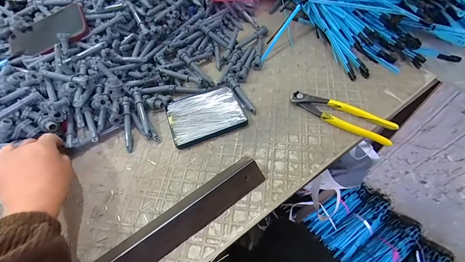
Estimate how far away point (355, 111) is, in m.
0.36
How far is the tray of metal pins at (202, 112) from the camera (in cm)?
40.5
